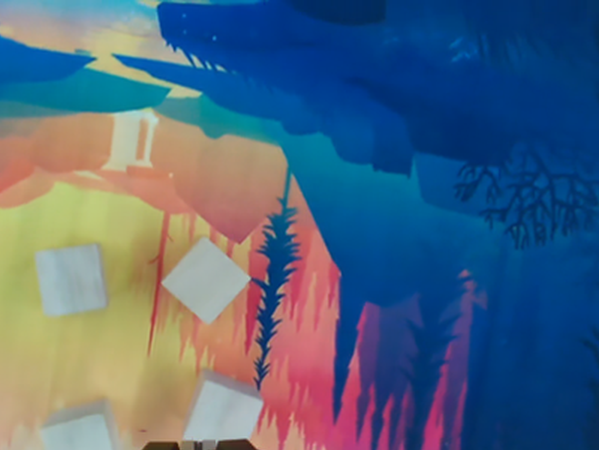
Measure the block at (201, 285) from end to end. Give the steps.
True span ≈ 3.0 cm
Opposite edges: (184, 305), (227, 257)
Span in pixels = √((227 - 184)² + (305 - 257)²) = 64 px
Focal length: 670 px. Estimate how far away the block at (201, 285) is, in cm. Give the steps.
Depth = focal length × true span / span in pixels = 670 × 3.0 / 64 = 31.4 cm
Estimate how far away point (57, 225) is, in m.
0.34
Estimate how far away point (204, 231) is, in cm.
34.1
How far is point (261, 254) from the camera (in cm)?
34.4
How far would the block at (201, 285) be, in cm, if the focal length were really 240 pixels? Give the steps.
Depth = focal length × true span / span in pixels = 240 × 3.0 / 64 = 11.2 cm
